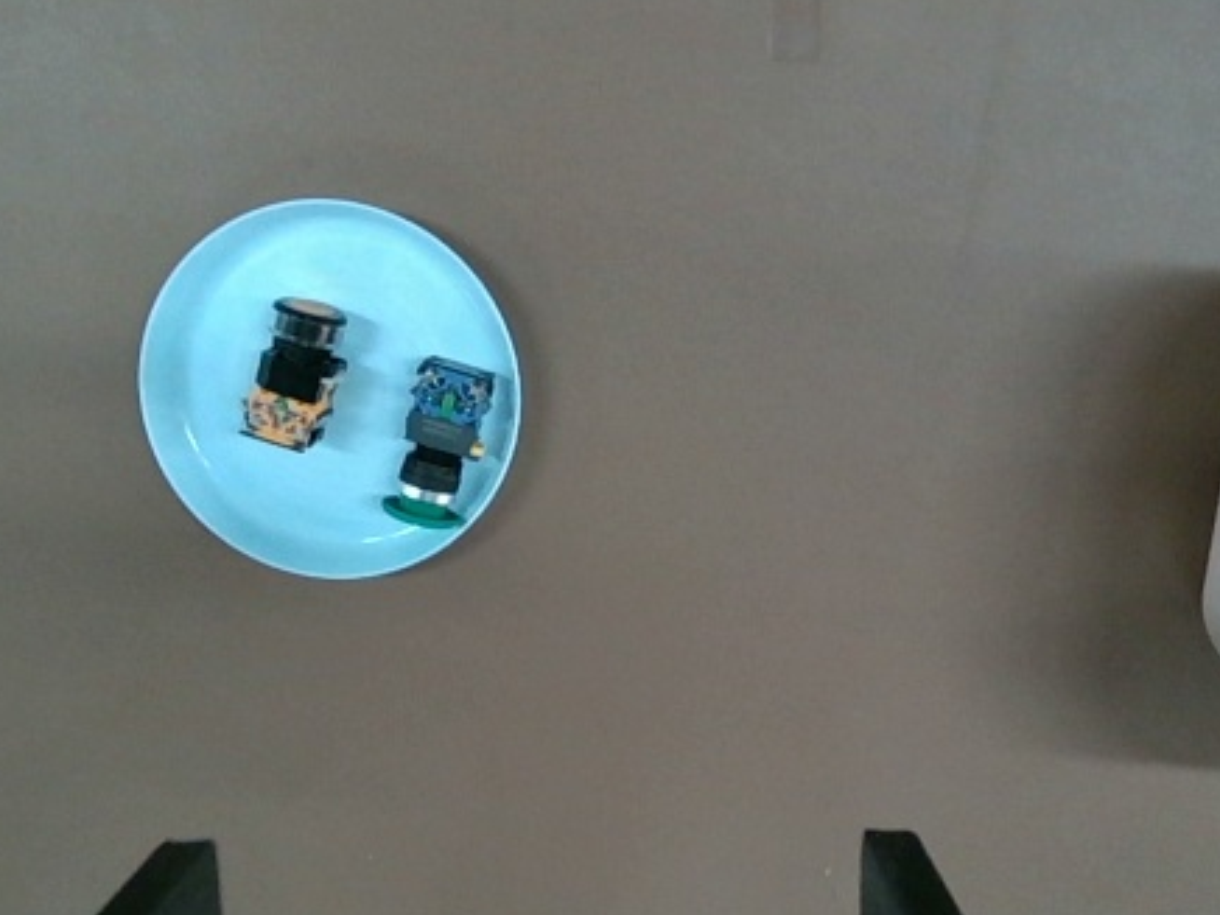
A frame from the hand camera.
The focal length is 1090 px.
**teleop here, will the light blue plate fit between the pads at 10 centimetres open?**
no

